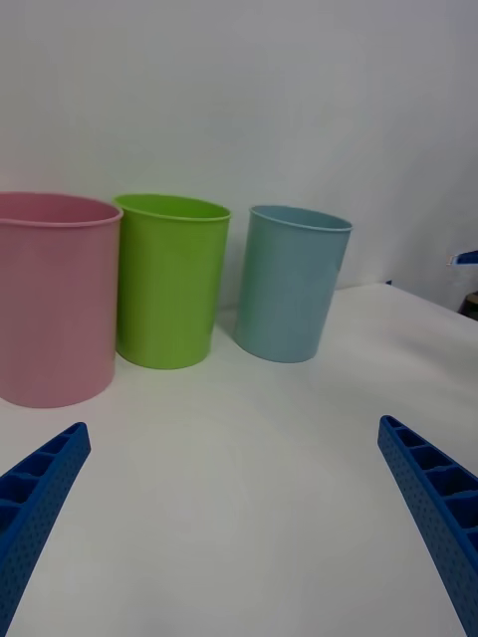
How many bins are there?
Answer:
There are three bins.
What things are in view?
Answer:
Pink, green and light blue bins, a white table, and blue gripper fingers.
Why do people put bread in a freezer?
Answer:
Freezing bread keeps it from going stale or moldy for longer.
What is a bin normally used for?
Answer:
It is normally used for holding trash or storing small items.
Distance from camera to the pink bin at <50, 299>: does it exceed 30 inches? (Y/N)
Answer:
N.
